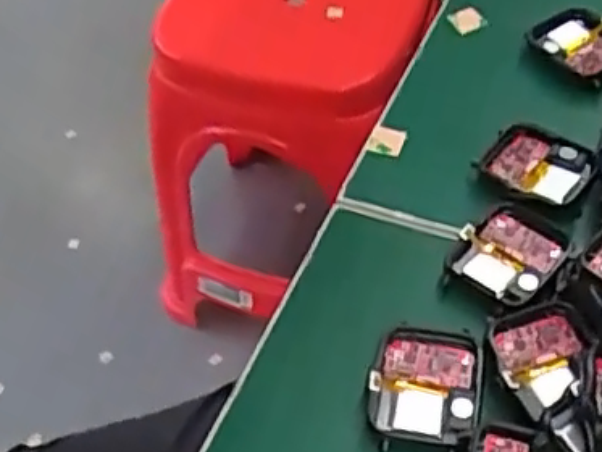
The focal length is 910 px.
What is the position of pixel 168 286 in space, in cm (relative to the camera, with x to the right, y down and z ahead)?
(-17.1, 7.8, 118.7)

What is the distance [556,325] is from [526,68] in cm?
15.1

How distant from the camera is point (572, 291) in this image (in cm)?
31.9

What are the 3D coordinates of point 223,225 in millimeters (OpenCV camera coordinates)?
(-124, -1, 1479)

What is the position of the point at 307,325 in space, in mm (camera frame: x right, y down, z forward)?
(3, 40, 367)

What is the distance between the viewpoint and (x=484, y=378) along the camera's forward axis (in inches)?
12.17

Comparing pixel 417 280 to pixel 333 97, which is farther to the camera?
pixel 333 97

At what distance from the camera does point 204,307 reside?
116.3 centimetres

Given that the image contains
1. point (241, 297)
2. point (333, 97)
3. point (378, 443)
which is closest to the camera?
point (378, 443)

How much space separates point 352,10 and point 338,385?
89.4 centimetres

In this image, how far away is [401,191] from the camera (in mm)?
375

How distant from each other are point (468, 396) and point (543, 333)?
3.6cm

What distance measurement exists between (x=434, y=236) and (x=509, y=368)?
0.226 feet

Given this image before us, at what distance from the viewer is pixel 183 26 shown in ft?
4.81

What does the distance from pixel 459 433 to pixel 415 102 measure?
0.849 ft

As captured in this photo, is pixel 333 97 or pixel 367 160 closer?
pixel 367 160

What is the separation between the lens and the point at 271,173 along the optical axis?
133.4 cm

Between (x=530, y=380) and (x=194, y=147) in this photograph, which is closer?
(x=530, y=380)

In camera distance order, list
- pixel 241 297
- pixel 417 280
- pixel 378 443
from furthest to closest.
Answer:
1. pixel 241 297
2. pixel 417 280
3. pixel 378 443

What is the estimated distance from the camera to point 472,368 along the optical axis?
0.31 metres

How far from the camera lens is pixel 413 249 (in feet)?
1.19

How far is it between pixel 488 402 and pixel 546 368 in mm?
25

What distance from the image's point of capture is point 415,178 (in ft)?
1.24
